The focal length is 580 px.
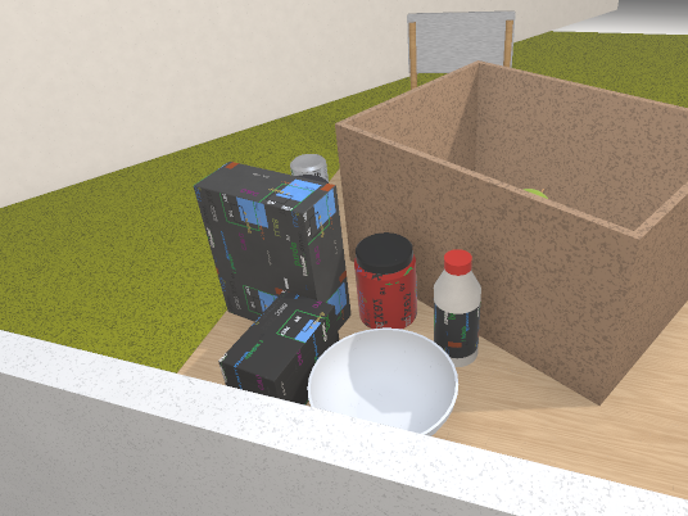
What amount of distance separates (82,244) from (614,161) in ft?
8.127

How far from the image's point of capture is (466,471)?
0.192m

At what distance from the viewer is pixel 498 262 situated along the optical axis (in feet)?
2.084

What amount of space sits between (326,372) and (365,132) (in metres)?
0.292

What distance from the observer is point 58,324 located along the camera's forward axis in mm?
2276

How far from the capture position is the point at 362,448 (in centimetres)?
20.3

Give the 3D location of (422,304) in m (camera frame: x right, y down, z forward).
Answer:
(0.107, 0.062, 0.779)

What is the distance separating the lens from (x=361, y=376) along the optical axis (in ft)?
2.225

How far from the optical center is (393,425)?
0.626 meters

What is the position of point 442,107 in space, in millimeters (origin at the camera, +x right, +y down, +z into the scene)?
(149, -228, 863)

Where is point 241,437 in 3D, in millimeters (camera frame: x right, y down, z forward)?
(-36, 64, 213)

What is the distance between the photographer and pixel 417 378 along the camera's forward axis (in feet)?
2.185

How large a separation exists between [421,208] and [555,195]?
312mm

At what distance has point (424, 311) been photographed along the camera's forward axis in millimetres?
769

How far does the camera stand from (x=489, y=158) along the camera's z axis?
0.956 metres
